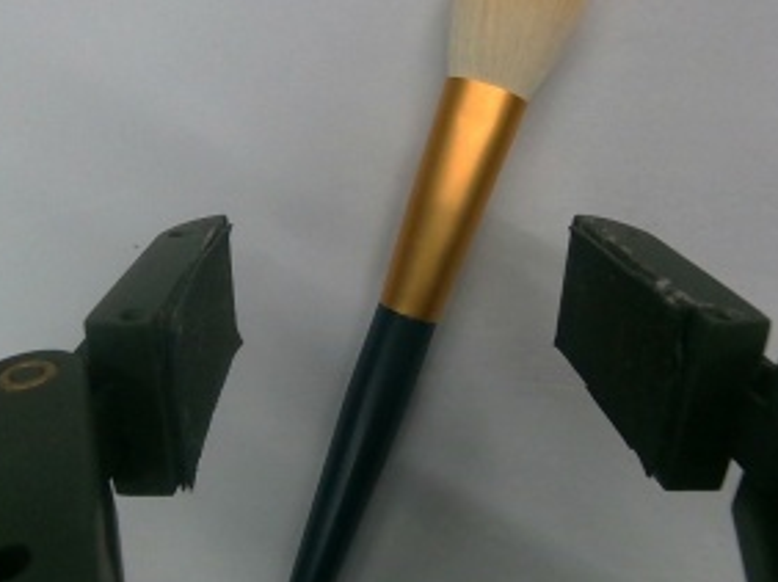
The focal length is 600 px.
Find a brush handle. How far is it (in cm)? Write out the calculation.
Pixel: (393, 351)
Edge pixels: (328, 457), (378, 474)
Apparent span = √((378 - 328)² + (474 - 457)²) = 53 px
True span ≈ 1.1 cm
Depth = focal length × true span / apparent span = 600 × 1.1 / 53 = 12.5 cm
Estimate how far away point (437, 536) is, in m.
0.128
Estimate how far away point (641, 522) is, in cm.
12.0
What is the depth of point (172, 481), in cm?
7.7
